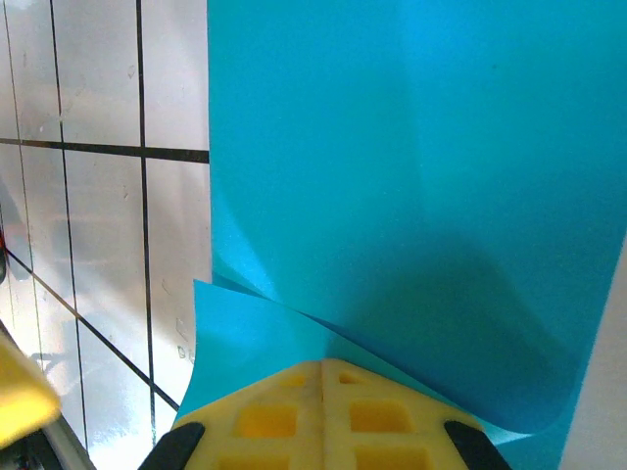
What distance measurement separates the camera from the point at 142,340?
0.171 m

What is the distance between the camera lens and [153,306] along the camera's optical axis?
0.159 meters

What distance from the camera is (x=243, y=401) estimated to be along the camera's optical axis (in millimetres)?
71

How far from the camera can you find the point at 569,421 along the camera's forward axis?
0.199ft

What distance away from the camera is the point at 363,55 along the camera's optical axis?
0.076 metres

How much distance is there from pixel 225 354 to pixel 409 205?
0.078m

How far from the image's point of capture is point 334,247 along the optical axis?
8.8 cm

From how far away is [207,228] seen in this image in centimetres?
12.5

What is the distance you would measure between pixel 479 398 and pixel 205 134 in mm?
101

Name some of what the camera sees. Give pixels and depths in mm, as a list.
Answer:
- paper [412, 195]: 73 mm

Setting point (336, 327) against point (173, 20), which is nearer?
point (336, 327)

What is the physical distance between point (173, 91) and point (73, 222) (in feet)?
0.431

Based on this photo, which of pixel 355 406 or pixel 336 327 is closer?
pixel 355 406

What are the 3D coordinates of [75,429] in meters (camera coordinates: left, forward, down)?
(0.166, 0.268, 0.133)

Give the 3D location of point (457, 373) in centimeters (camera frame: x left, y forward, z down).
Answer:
(-2.7, 7.2, 2.5)

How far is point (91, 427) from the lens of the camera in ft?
0.794

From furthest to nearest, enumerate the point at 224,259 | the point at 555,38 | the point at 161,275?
the point at 161,275, the point at 224,259, the point at 555,38
